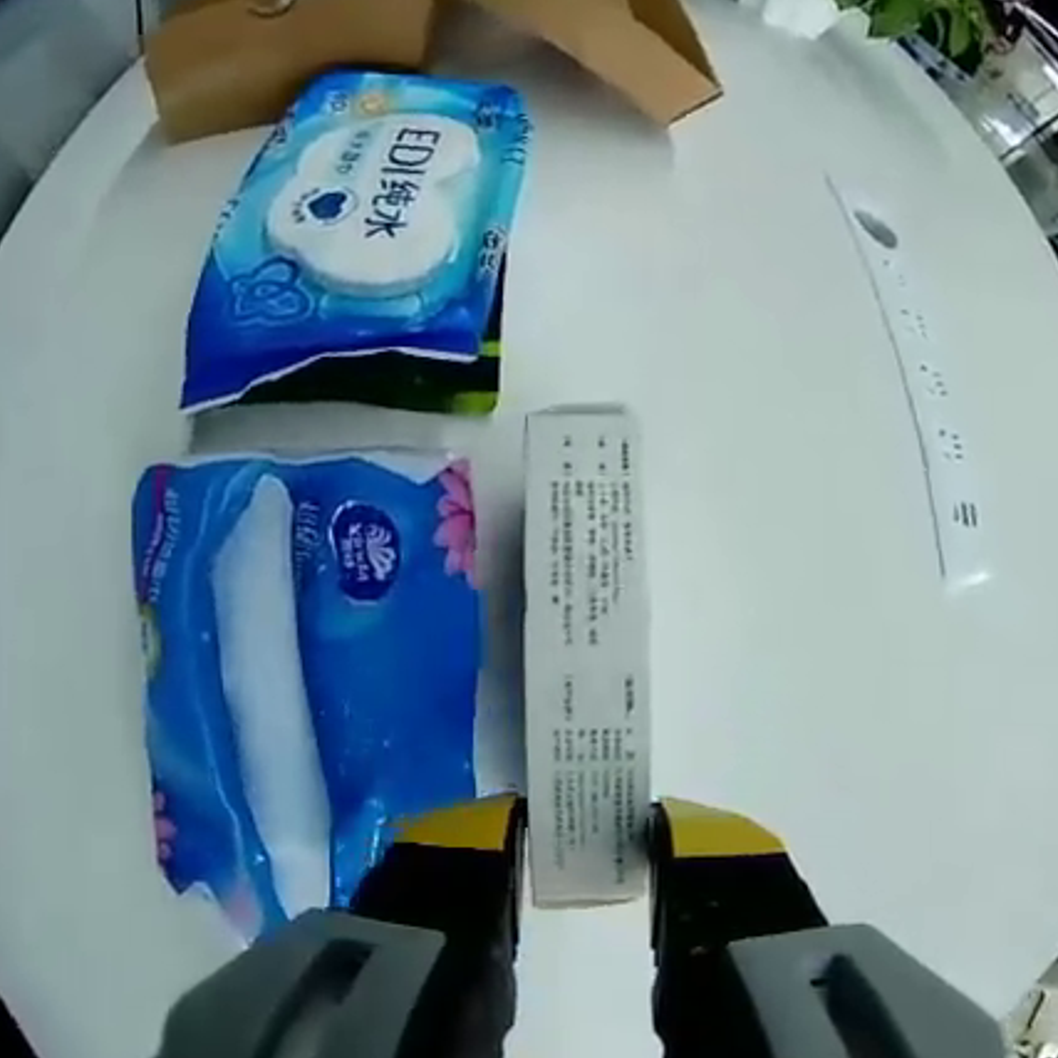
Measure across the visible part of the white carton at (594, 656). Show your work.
Actual span ~ 2.6 cm
Edges: (526, 658), (648, 656)
Span in pixels = sqrt((648 - 526)**2 + (658 - 656)**2) = 122 px
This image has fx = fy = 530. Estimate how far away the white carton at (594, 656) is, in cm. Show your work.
Distance = focal length * actual span / span in pixels = 530 * 2.6 / 122 = 11.3 cm
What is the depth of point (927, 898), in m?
0.21
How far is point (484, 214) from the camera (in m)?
0.15
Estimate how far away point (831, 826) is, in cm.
19.4
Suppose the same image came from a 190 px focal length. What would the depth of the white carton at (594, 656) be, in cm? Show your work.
Distance = focal length * actual span / span in pixels = 190 * 2.6 / 122 = 4.0 cm
